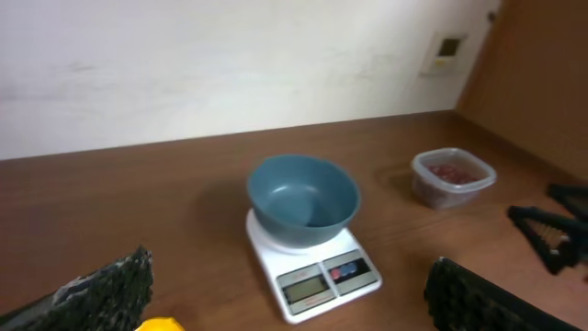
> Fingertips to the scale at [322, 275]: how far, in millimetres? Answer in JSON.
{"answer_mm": 351}
